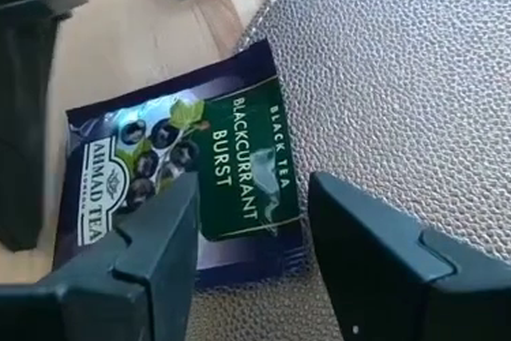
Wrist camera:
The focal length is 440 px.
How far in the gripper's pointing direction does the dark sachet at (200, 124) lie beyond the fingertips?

I'd say 1.1 inches.

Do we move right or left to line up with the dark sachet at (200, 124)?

Left, as far as I can tell.

